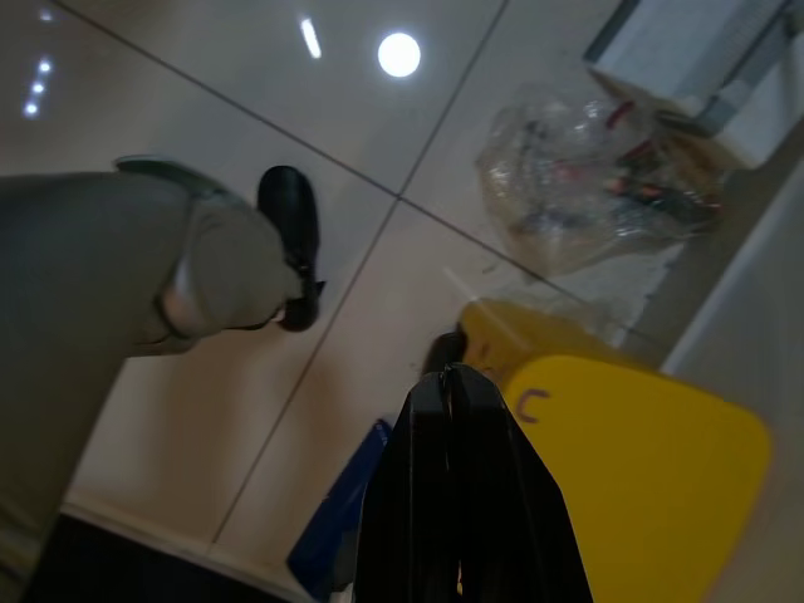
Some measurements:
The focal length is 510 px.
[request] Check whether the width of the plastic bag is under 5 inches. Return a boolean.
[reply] false
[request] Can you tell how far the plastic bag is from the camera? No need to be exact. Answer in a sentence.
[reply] The distance from the camera to the plastic bag comes out to 23 inches.
